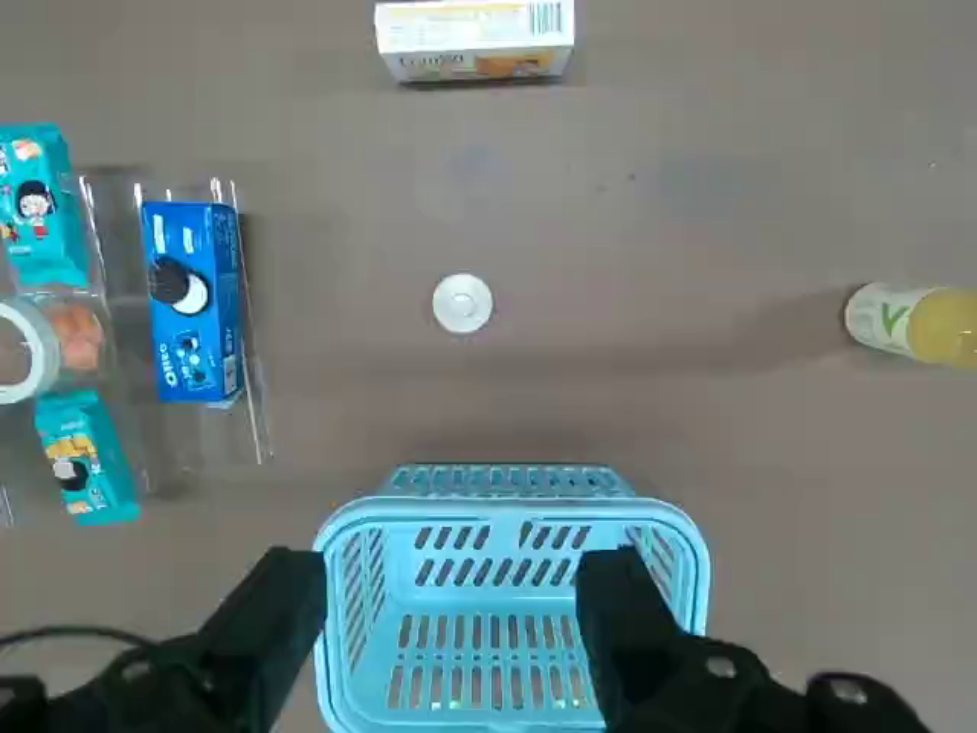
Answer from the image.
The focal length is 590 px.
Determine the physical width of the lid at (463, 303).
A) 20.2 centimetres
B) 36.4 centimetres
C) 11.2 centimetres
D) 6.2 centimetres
D)

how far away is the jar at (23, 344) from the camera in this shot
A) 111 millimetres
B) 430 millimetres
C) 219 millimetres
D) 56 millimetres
B)

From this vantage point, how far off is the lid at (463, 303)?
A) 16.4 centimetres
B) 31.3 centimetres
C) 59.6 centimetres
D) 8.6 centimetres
C)

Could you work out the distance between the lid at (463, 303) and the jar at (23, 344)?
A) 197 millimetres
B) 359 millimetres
B)

